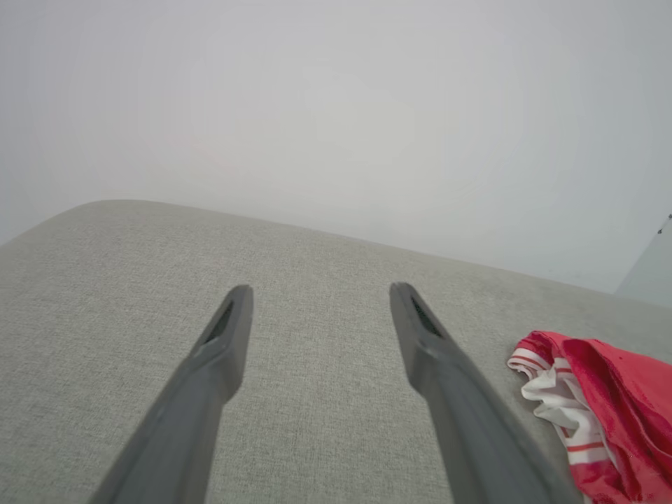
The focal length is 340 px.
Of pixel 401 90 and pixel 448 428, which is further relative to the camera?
pixel 401 90

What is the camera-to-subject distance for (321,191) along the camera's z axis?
0.649 meters

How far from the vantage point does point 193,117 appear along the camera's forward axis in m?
0.575

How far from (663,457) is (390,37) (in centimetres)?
57.1

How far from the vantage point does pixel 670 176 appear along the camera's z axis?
665 millimetres

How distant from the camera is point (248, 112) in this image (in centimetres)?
57.5

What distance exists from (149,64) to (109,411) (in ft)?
1.768

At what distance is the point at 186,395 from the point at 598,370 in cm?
29.3

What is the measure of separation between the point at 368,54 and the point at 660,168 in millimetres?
610

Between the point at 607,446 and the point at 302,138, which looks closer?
the point at 607,446

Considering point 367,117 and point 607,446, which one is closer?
point 607,446

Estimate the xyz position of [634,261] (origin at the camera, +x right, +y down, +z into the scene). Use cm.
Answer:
(65.8, 2.1, 75.8)

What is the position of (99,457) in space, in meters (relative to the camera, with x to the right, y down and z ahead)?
(-0.132, 0.115, 0.186)

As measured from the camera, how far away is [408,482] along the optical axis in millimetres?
211

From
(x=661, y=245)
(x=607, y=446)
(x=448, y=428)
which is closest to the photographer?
(x=448, y=428)

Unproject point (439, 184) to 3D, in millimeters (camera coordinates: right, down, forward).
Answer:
(197, -129, 654)

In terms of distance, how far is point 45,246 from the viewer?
0.346m

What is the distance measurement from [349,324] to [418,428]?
10.3 cm

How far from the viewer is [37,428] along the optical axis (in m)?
0.190

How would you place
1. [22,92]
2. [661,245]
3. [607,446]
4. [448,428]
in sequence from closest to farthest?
[448,428] → [607,446] → [22,92] → [661,245]

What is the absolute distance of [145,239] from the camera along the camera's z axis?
1.266 ft

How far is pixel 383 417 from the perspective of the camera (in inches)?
9.50

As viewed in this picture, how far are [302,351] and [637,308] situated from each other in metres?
0.467
